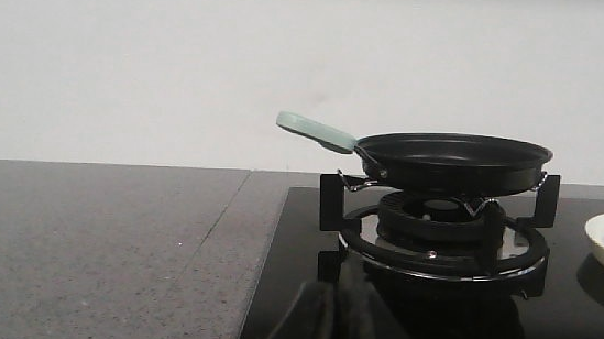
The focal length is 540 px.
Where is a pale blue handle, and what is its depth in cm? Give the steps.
Location: (333, 139)
Edge pixels: (278, 118), (354, 147)
Size in pixels = sqrt((354 - 278)**2 + (147 - 118)**2) = 81 px
Actual size ~ 6.1 cm
Depth = focal length * actual size / size in pixels = 540 * 6.1 / 81 = 40.7 cm
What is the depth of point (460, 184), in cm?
39.1
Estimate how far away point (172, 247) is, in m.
0.46
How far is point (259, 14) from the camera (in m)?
0.69
